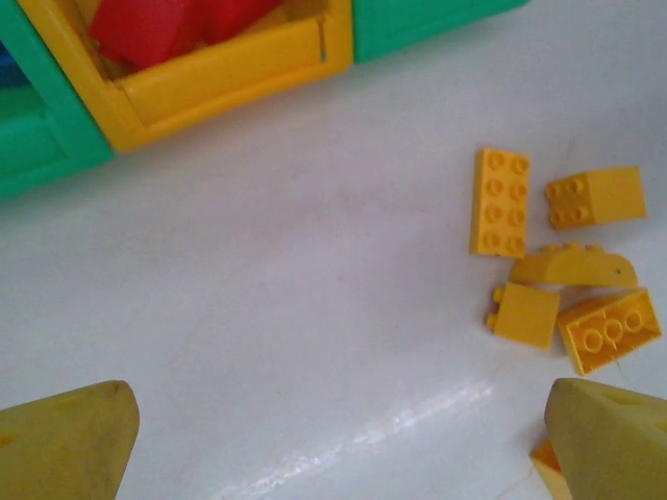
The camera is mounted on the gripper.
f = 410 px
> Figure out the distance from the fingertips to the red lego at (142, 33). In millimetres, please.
173
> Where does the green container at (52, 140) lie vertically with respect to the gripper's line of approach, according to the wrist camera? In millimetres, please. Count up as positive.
42
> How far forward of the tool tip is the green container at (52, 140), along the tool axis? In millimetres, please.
92
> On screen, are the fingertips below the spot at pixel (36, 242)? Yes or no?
yes
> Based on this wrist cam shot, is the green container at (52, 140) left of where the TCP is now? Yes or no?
yes
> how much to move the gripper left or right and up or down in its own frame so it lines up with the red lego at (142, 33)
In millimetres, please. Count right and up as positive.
(-85, 80)
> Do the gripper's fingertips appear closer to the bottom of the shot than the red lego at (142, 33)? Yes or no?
yes
